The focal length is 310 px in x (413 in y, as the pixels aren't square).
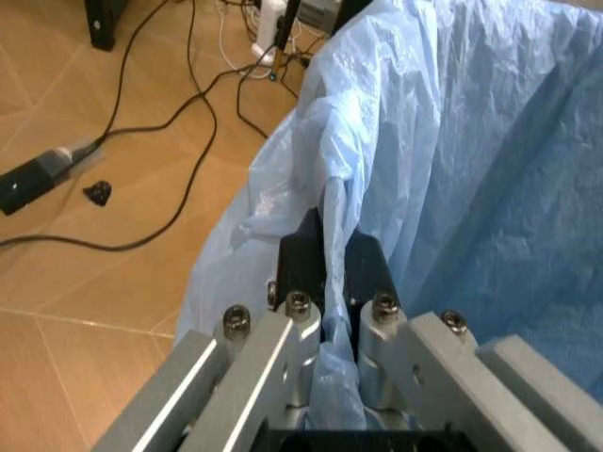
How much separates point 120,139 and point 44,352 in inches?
16.62

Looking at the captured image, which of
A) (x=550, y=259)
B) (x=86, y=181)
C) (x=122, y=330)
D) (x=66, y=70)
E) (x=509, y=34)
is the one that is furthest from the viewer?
(x=66, y=70)

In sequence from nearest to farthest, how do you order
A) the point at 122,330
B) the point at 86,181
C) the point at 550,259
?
the point at 550,259, the point at 122,330, the point at 86,181

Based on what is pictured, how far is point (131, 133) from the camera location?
2.615 feet

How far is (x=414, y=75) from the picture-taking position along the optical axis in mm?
142

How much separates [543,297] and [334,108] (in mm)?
169

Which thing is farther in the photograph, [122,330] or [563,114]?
[122,330]

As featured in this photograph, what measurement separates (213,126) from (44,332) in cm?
55.4

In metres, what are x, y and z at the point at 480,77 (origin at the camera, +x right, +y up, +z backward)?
(0.094, 0.059, -0.159)

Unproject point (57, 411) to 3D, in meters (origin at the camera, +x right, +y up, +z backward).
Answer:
(-0.386, -0.218, -0.479)

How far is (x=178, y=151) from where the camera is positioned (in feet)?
2.67

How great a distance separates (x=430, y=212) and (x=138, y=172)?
2.416ft

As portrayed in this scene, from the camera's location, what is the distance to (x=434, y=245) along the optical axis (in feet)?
0.66

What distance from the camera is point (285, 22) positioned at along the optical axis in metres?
0.98

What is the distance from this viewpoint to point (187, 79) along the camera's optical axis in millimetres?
970

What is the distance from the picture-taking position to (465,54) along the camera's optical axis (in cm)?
15.4

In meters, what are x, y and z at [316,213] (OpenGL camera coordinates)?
(0.006, 0.005, -0.122)

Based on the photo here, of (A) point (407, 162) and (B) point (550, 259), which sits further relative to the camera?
(B) point (550, 259)

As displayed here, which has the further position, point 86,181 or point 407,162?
point 86,181

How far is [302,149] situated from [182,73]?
0.99m

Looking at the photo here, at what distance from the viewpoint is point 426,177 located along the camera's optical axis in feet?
0.56

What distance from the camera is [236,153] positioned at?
2.865 ft

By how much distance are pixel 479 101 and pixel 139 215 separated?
699 millimetres
